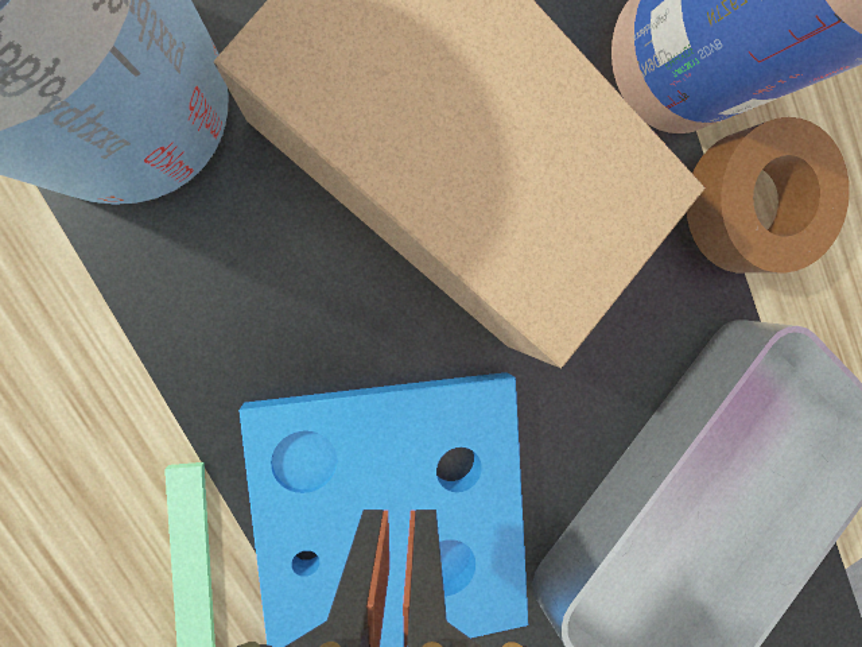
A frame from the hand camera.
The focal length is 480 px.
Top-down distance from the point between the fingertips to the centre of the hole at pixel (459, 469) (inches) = 1.1 inches
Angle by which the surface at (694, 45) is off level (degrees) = 90°
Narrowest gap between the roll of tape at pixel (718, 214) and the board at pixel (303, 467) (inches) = 4.0 inches
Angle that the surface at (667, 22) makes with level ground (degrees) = 90°
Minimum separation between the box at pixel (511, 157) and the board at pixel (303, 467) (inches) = 0.4 inches
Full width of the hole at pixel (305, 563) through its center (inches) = 0.4 inches
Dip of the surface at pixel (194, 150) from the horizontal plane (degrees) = 90°
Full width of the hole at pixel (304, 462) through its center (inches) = 0.9 inches
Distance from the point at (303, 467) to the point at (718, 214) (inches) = 7.4 inches
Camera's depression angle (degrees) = 78°
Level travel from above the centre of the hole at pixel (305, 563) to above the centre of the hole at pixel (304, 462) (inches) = 1.5 inches
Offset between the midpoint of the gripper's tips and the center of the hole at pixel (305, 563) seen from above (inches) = 1.7 inches
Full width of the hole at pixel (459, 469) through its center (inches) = 0.7 inches
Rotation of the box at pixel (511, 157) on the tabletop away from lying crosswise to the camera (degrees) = 40°
